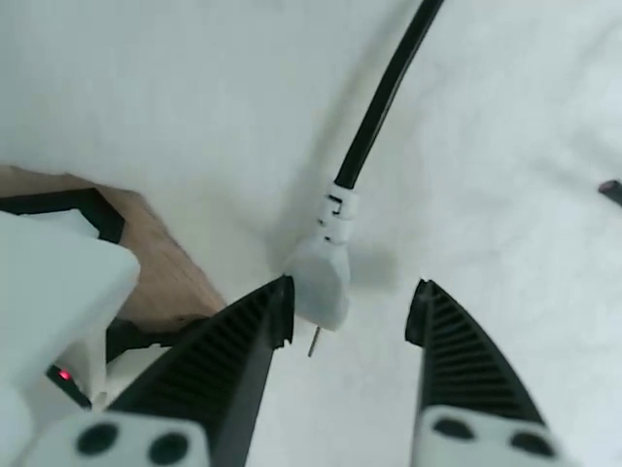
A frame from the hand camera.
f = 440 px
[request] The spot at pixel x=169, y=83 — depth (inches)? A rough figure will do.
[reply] The spot at pixel x=169, y=83 sits about 4 inches away.
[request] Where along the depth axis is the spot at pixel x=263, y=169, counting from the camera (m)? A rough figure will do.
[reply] 0.12 metres from the camera.
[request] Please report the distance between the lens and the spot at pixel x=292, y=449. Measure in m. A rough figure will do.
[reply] Roughly 0.15 metres from the viewpoint.
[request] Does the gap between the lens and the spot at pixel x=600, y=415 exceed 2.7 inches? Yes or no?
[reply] Yes
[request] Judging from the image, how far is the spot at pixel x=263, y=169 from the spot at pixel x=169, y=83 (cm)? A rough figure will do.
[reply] Just about 3 centimetres.
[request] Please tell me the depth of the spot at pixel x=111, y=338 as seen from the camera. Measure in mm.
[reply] Estimated at 134 millimetres.
